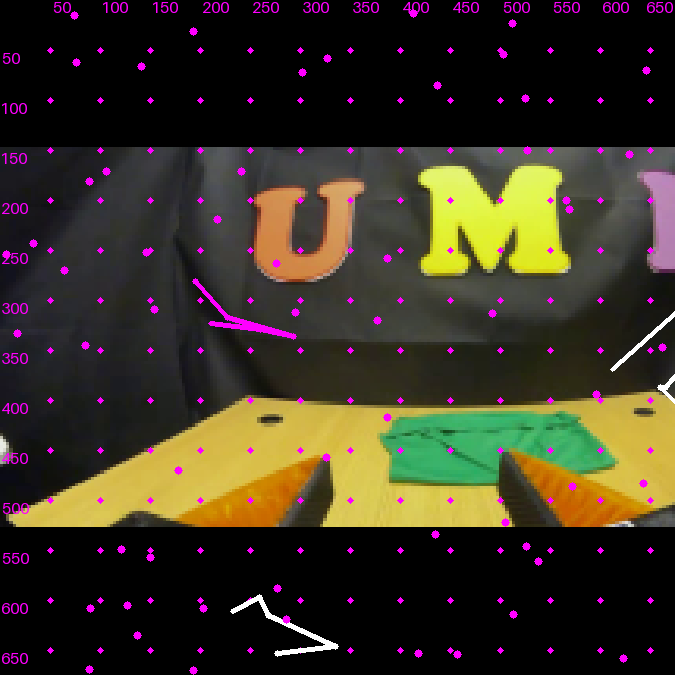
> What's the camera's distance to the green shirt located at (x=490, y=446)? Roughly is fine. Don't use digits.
Forty-six centimetres.
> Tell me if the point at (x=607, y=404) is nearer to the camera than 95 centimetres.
Yes.
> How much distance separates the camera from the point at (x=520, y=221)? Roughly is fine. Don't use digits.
Fifty-six centimetres.
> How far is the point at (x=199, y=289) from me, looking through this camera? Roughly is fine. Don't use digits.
Eighty-five centimetres.
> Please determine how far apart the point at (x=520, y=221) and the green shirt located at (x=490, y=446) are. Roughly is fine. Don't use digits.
Fifty-four centimetres.
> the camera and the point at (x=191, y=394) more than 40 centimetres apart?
Yes.
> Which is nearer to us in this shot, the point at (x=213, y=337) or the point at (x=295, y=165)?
The point at (x=295, y=165).
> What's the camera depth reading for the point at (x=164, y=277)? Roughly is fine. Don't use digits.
Eighty-one centimetres.
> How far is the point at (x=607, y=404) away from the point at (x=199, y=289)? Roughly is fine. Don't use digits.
One hundred eleven centimetres.
